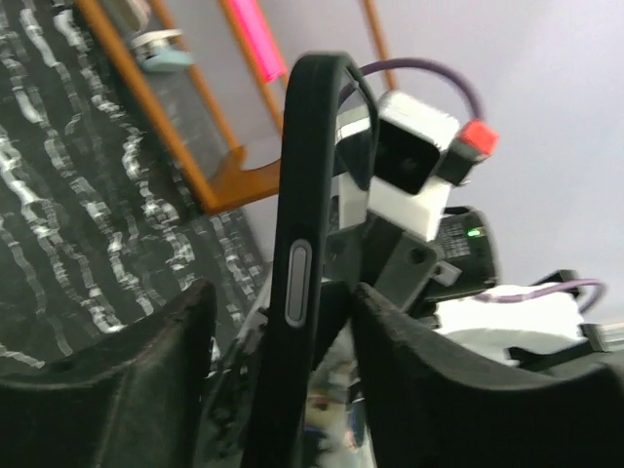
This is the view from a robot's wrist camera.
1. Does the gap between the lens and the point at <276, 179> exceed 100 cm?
No
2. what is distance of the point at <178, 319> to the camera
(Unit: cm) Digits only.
10.2
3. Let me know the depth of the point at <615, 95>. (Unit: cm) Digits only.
62.7
